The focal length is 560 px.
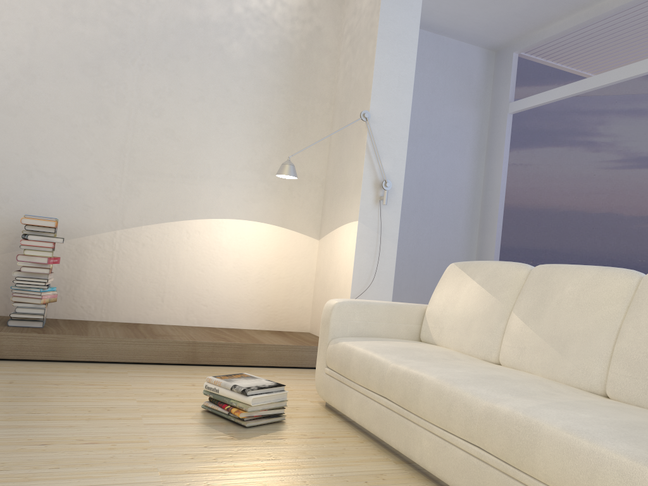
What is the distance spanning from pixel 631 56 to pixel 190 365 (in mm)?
5997

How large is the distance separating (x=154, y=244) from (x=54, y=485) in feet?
8.81

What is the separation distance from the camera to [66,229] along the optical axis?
3993 mm

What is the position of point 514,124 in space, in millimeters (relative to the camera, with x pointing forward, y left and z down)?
(9871, -3356, -2087)

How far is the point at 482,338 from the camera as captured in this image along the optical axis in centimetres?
268

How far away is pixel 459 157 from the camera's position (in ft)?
22.1

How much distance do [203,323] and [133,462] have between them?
247 cm

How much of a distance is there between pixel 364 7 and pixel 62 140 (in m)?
2.49

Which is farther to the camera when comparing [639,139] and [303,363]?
[639,139]

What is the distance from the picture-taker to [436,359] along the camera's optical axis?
2.50 m

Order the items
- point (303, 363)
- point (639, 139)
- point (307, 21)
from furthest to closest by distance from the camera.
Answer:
1. point (639, 139)
2. point (307, 21)
3. point (303, 363)

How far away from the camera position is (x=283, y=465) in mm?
2049

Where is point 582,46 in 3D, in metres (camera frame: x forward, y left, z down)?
(6.33, -2.92, -2.22)

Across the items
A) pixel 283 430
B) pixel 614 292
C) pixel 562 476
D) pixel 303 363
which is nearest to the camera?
pixel 562 476

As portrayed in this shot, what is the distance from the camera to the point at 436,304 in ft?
10.2

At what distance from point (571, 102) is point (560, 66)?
2872mm

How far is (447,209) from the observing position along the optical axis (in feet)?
21.9

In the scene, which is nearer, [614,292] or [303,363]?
[614,292]

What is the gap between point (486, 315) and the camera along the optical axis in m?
2.72

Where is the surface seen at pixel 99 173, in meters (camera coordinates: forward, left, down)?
(4.08, 1.63, -0.50)

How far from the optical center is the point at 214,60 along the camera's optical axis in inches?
173

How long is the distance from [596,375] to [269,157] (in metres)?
3.12

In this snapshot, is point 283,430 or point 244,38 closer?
point 283,430
